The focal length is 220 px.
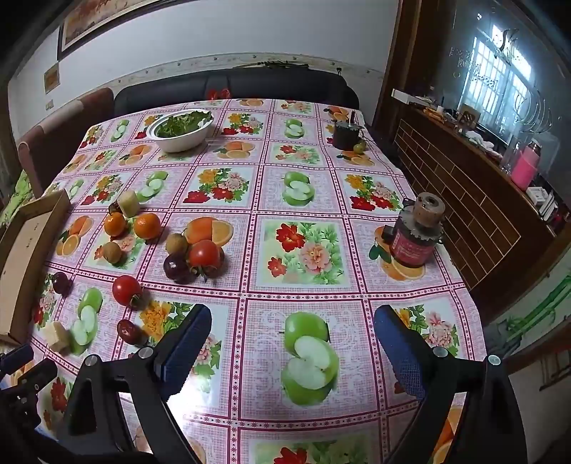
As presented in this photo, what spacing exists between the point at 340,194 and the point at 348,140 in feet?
0.628

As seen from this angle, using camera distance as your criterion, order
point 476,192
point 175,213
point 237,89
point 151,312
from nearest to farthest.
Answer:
1. point 151,312
2. point 175,213
3. point 476,192
4. point 237,89

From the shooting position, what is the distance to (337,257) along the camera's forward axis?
0.253m

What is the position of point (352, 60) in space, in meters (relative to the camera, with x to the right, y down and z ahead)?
(0.471, -1.436, 1.208)

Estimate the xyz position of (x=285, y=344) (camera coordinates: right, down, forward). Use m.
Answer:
(-0.005, 0.086, 0.179)

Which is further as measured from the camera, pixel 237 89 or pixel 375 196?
pixel 237 89

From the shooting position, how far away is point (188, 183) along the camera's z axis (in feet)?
1.055

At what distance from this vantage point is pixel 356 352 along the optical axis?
0.580 ft

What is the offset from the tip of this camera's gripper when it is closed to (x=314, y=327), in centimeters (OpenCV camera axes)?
(2.0, 3.9, 6.3)

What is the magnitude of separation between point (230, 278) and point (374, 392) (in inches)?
7.04

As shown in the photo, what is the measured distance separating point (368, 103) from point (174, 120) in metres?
1.704

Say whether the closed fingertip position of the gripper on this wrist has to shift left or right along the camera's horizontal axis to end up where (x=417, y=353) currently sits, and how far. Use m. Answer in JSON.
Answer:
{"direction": "right", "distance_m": 0.046}

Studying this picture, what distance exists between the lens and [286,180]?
34.6 cm

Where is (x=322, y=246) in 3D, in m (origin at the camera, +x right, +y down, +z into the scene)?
(0.037, 0.001, 0.260)

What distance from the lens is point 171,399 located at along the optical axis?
129 mm

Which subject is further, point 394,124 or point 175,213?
point 394,124

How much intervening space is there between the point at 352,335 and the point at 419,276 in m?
0.121

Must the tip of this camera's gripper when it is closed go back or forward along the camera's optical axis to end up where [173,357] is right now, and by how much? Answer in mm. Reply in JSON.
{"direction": "back", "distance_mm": 64}

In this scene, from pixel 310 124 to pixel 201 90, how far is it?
116.1 cm

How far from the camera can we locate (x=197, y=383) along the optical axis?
145 mm

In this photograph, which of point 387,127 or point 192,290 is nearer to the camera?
point 192,290

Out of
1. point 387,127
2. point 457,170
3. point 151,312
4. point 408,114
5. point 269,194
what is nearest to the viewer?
point 151,312

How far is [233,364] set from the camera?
162 mm

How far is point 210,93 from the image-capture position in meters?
1.102

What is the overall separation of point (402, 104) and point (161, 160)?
52.19 inches

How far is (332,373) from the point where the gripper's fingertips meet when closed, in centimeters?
8.6

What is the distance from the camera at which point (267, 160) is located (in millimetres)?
380
